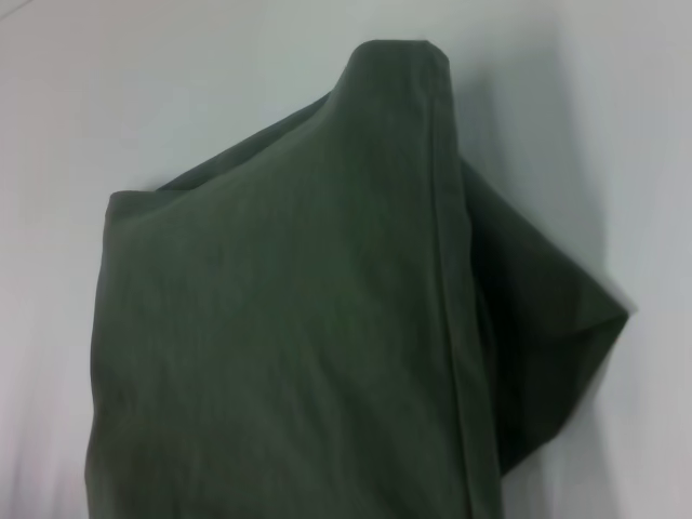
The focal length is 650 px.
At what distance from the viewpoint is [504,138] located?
0.281 m

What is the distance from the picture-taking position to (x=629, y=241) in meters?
0.239

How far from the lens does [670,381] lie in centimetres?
22.2

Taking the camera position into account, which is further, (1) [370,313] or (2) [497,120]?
(2) [497,120]

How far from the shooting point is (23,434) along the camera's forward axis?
51.3 centimetres

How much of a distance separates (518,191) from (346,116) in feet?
0.256

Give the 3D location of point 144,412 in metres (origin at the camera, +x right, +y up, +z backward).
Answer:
(-0.105, -0.076, -0.334)

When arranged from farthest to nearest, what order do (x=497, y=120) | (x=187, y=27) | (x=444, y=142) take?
(x=187, y=27), (x=497, y=120), (x=444, y=142)

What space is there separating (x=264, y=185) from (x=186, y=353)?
0.304 feet

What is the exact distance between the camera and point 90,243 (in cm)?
50.1

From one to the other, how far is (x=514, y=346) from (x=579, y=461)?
0.046 meters

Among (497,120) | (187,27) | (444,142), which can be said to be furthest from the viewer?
(187,27)

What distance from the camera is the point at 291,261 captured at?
0.896 ft

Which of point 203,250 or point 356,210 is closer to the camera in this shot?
point 356,210

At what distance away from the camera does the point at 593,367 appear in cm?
23.5

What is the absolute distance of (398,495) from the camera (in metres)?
0.229

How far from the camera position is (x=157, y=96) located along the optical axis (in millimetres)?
479

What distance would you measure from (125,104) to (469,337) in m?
0.383

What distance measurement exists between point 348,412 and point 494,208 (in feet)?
0.314

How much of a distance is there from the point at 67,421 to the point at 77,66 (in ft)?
0.980

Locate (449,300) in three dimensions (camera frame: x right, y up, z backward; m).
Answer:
(0.033, -0.013, -0.223)

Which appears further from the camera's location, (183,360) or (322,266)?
(183,360)

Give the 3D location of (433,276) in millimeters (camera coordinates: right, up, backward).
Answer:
(28, -5, -226)
